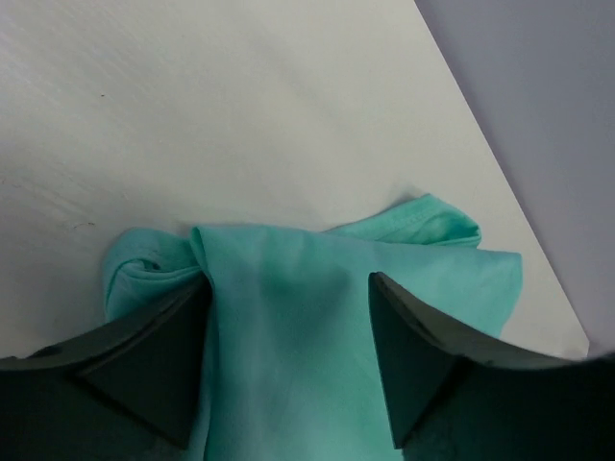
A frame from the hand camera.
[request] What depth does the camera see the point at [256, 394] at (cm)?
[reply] Approximately 13.8 centimeters
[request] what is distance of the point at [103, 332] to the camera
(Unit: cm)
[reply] Approximately 8.5 centimeters
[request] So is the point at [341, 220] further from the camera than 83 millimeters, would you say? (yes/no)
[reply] Yes
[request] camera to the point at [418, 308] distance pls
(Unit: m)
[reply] Approximately 0.101 meters
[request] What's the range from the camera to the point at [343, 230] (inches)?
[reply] Approximately 7.7 inches
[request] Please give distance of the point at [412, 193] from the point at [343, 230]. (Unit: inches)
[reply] Approximately 2.7 inches
